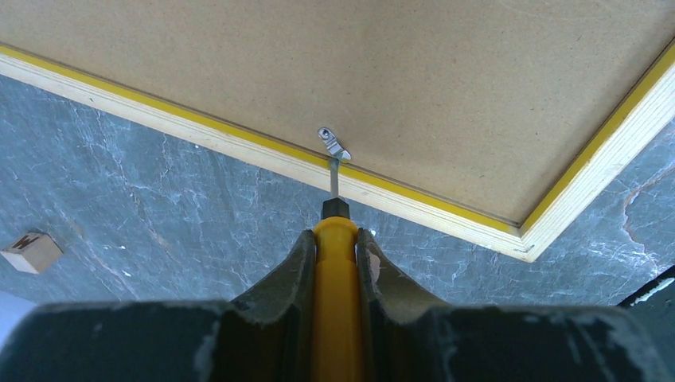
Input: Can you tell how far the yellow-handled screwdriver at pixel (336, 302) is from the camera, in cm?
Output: 9.6 cm.
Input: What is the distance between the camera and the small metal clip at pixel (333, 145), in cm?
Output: 18.9 cm.
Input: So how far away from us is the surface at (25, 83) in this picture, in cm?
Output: 22.1 cm.
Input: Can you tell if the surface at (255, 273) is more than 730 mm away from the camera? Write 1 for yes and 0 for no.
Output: 0
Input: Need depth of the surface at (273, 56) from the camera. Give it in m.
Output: 0.168 m.
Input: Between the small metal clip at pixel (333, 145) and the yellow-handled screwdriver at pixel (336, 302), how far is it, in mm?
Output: 109 mm.
